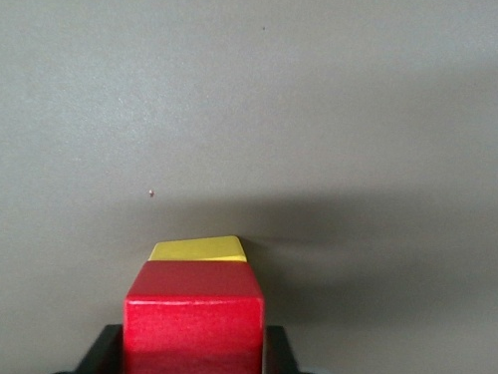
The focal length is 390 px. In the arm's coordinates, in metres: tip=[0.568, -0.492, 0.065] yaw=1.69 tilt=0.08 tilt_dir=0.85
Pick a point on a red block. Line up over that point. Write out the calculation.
Red block: pixel (193, 313)
Where the gripper would land: (194, 344)
Gap right in the image ≈ 0.001 m
Gap up in the image ≈ 0.024 m
Image right, in the arm's axes = (cos(yaw), sin(yaw)) = (cos(1.69), sin(1.69)) = (-0.119, 0.993)
Image up, in the arm's axes = (-sin(yaw), cos(yaw)) = (-0.993, -0.119)
Move = gap right · image right + gap up · image up = 0.001 · (-0.119, 0.993) + 0.024 · (-0.993, -0.119) = (-0.024, -0.002) m
Goal = tip + move = (0.568, -0.492) + (-0.024, -0.002) = (0.544, -0.494) m
Distance to move = √((-0.024)² + (-0.002)²) = 0.024 m
Lined up already (within 0.02 m)? 0.024 ≥ 0.02, so no
